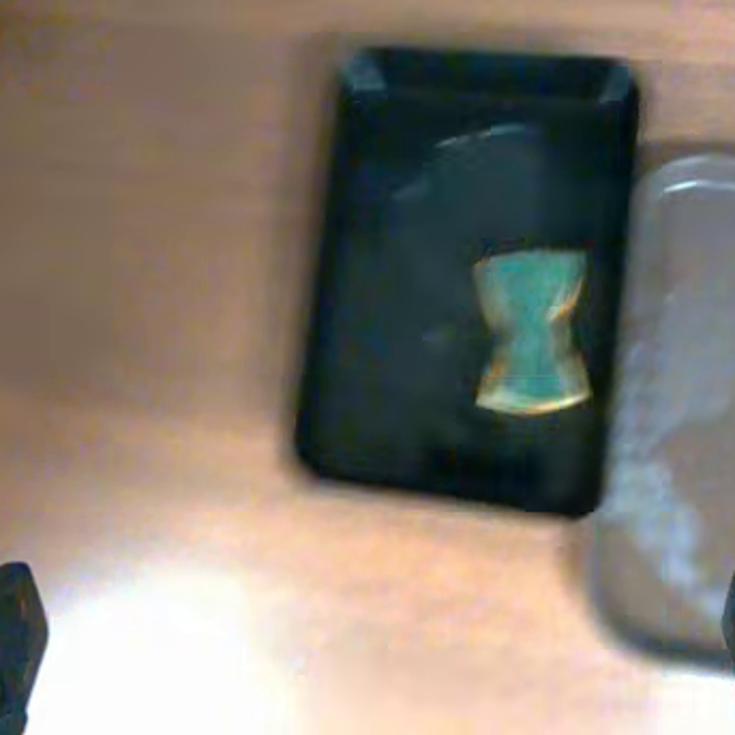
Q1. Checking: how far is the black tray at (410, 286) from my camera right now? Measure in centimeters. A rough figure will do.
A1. about 45 cm

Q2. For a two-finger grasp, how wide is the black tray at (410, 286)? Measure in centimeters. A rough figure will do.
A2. about 19 cm

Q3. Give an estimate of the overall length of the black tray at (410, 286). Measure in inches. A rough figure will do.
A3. about 11 in

